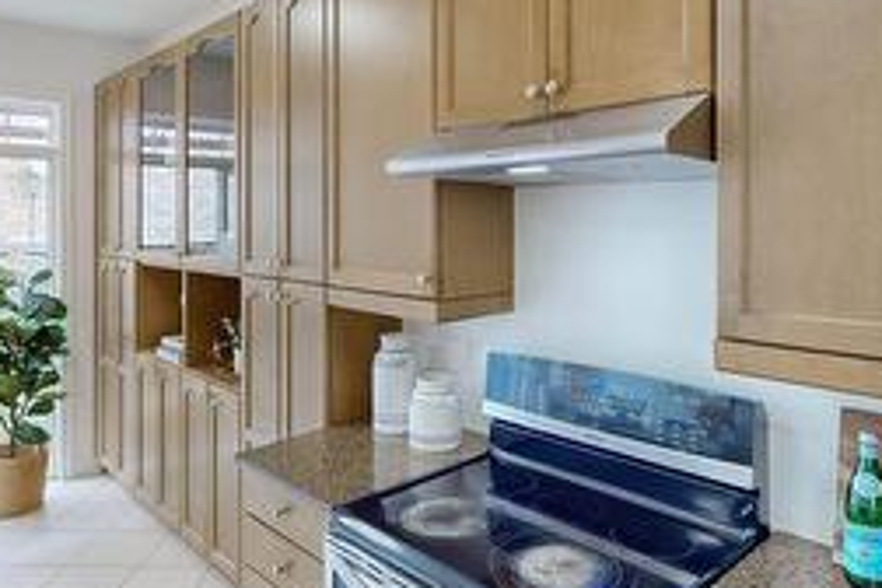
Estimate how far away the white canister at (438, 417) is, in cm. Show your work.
Edges: (436, 372), (436, 452)
Actual span ~ 23.4 cm
Span in the image = 452 - 372 = 80 px
Focal length ~ 700 px
Distance = focal length * actual span / span in the image = 700 * 23.4 / 80 = 204.7 cm
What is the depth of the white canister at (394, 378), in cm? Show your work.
Edges: (394, 332), (394, 436)
Actual span ~ 32.6 cm
Span in the image = 436 - 332 = 104 px
Distance = focal length * actual span / span in the image = 700 * 32.6 / 104 = 219.4 cm
